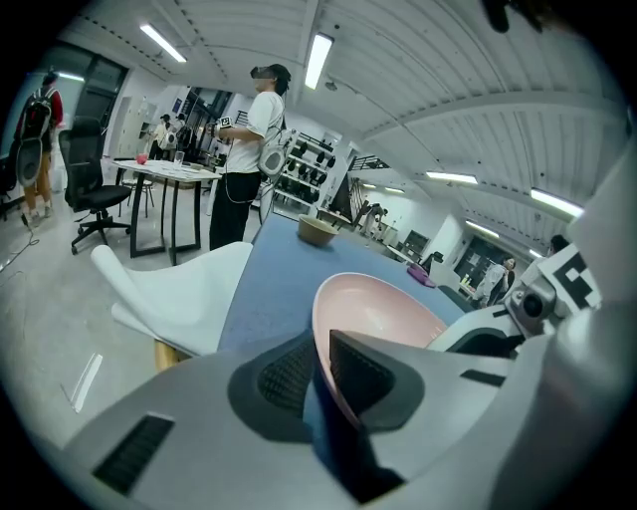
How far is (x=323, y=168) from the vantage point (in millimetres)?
3017

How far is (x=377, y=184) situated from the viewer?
498.3cm

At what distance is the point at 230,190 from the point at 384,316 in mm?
999

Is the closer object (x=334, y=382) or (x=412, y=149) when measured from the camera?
(x=334, y=382)

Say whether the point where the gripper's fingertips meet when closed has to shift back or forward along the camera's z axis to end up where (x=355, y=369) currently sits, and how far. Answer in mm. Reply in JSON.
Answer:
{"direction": "back", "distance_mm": 34}

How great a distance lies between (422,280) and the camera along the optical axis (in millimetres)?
533

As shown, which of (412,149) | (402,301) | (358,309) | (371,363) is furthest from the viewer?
(412,149)

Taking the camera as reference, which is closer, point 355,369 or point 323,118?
point 355,369

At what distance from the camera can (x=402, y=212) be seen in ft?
14.435

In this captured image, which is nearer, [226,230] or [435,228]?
[226,230]

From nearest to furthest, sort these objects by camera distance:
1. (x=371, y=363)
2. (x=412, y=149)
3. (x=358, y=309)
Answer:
(x=371, y=363)
(x=358, y=309)
(x=412, y=149)

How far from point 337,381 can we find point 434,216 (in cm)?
513.1

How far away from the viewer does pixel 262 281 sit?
0.580 feet

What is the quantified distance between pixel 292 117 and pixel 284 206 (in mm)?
2626

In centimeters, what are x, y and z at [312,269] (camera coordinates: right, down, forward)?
(-1.0, 2.6, 26.1)

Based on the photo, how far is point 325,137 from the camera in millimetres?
3718

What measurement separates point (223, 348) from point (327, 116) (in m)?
4.296

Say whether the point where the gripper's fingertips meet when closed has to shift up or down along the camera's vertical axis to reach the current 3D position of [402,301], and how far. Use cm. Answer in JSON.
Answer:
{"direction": "down", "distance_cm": 3.0}

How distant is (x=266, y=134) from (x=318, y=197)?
102.88 inches

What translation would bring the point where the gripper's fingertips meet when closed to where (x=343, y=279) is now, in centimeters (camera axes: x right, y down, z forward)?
(2.9, -1.8, 10.1)

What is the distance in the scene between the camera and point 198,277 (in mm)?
239

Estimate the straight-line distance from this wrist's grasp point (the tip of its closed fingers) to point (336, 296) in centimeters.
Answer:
8.7

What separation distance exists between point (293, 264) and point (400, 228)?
16.472 ft

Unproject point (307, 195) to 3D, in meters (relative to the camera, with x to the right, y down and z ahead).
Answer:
(-0.243, -1.343, 3.264)

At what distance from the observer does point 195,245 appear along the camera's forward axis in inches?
48.23

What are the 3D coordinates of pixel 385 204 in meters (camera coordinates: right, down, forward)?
(2.345, -1.737, 4.790)

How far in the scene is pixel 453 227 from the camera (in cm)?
350.7
